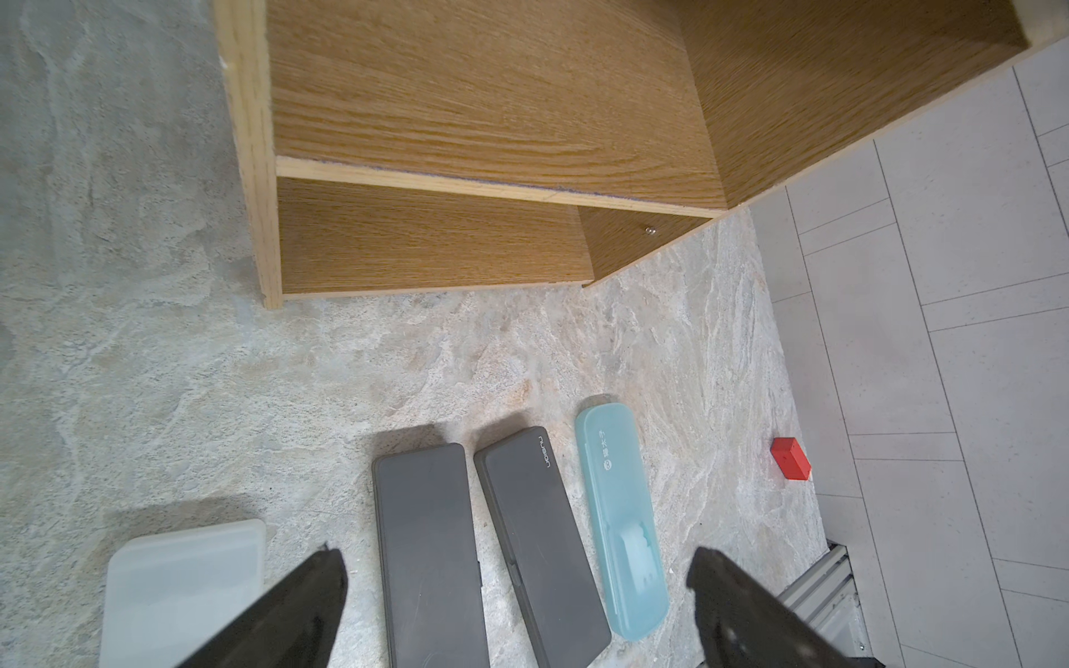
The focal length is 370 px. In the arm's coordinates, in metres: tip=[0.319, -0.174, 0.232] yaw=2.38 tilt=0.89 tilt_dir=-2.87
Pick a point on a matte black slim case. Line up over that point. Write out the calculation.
Matte black slim case: at (521, 481)
Spot straight below the gripper: (368, 489)
Offset right in the picture ≈ 0.119 m
Offset up in the picture ≈ 0.001 m
Picture right, in the arm's axes = (cos(yaw), sin(yaw)) = (cos(2.38), sin(2.38)) = (-0.724, 0.690)
Picture up, in the arm's axes = (-sin(yaw), cos(yaw)) = (-0.690, -0.724)
Move = offset right × picture right + offset up × picture up = 0.119 × (-0.724, 0.690) + 0.001 × (-0.690, -0.724) = (-0.087, 0.081) m
Target = tip + move = (0.319, -0.174) + (-0.087, 0.081) = (0.232, -0.093) m
Length of the move = √((-0.087)² + 0.081²) = 0.119 m
Already lined up (within 0.02 m)? 0.119 ≥ 0.02, so no
